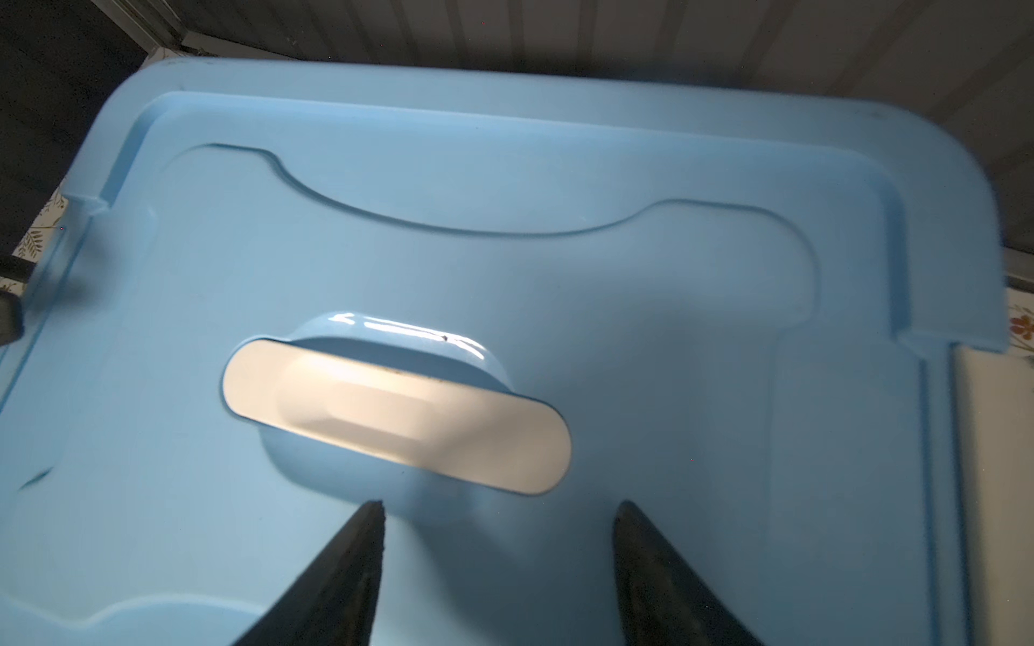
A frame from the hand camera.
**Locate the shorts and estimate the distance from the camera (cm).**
shorts not visible

**Locate a handle with one point.**
x=392, y=413

